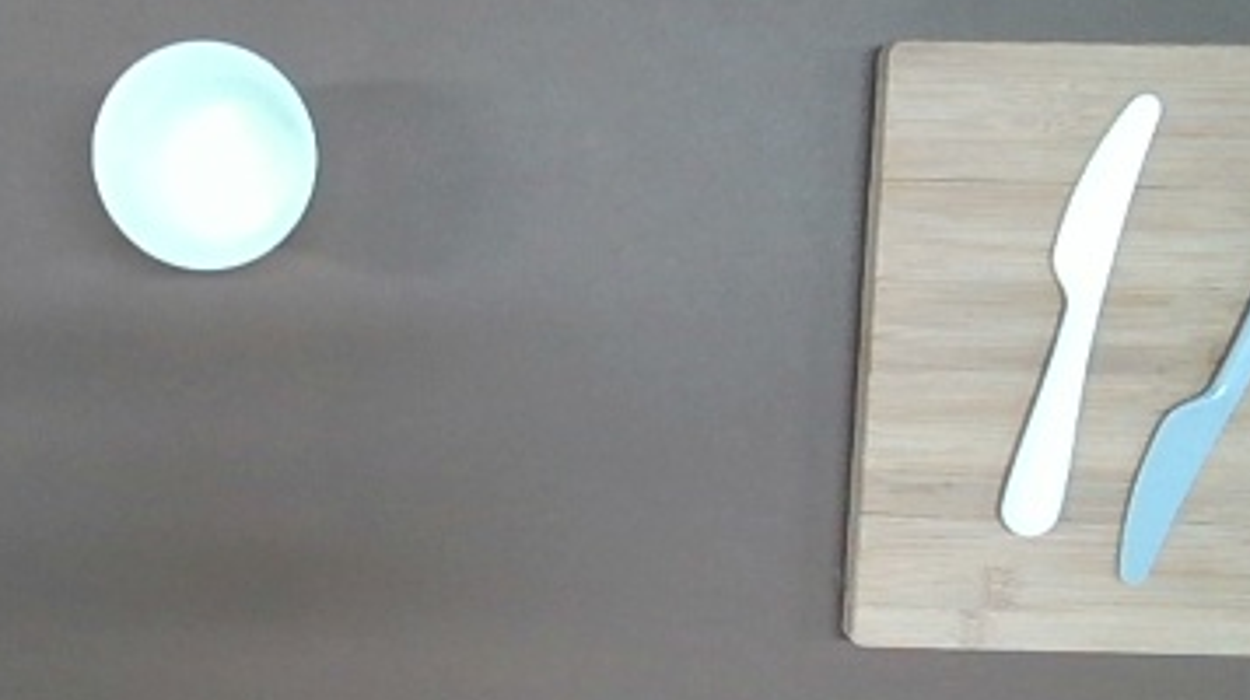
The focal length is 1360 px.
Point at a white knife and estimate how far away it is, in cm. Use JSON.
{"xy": [1097, 204], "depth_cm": 51.5}
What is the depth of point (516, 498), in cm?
55.6
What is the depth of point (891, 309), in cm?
52.7
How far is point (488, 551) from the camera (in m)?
0.56
